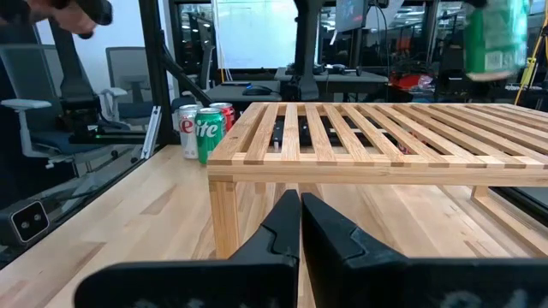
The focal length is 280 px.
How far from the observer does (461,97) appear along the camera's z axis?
2173mm

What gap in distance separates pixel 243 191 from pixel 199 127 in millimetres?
182

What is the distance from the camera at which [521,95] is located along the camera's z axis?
7.344ft

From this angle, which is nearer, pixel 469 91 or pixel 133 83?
pixel 469 91

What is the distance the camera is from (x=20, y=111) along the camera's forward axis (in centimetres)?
165.8

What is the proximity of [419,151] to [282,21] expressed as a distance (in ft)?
10.85

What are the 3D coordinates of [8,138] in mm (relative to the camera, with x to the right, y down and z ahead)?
(-1678, -97, 1696)

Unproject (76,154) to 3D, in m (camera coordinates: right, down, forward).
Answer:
(-1.388, 0.003, 1.869)

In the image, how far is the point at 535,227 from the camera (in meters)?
0.40

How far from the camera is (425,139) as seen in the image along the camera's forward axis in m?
0.25

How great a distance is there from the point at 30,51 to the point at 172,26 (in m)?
1.75

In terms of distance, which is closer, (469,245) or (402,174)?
(402,174)

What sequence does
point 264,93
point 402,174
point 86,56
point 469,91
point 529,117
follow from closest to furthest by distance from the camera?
point 402,174
point 529,117
point 264,93
point 469,91
point 86,56

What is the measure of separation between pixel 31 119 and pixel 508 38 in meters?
2.34

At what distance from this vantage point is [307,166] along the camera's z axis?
0.20m

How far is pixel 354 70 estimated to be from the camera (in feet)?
3.99

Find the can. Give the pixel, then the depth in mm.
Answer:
(496, 38), 344 mm

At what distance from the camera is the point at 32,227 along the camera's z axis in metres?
0.37
